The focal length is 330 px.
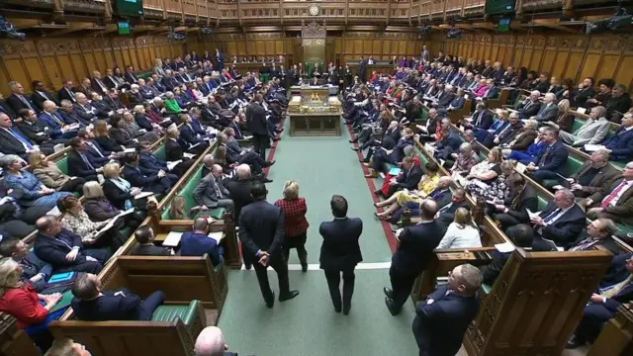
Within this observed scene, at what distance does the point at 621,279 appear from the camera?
2803 millimetres

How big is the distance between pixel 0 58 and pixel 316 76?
38.1ft

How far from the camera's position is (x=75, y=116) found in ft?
22.7

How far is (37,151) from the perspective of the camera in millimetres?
4449

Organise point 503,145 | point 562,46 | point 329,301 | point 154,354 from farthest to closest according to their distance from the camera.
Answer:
point 562,46
point 503,145
point 329,301
point 154,354

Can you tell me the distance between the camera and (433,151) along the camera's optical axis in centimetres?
623

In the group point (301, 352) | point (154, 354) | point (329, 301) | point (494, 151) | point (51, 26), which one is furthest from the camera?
point (51, 26)

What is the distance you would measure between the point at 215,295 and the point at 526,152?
5.59 meters

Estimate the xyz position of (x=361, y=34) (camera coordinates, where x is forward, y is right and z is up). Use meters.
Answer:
(18.56, 2.57, 8.21)

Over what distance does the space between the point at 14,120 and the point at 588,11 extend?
40.0ft

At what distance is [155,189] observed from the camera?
4.86m

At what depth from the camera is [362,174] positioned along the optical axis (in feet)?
22.9

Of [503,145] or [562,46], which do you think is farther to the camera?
[562,46]

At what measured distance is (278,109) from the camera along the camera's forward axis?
1090 cm

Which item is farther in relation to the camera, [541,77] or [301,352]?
[541,77]

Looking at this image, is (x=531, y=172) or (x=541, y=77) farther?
(x=541, y=77)

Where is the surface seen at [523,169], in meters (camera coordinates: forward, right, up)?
(4.98, 3.17, 0.13)

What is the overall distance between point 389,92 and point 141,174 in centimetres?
933

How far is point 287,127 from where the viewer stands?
35.0 ft

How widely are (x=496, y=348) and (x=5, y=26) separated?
29.8 ft

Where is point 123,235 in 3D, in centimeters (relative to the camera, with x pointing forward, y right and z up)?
(385, -229, -68)

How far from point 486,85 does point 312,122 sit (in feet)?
17.6

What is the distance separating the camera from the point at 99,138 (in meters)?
5.48
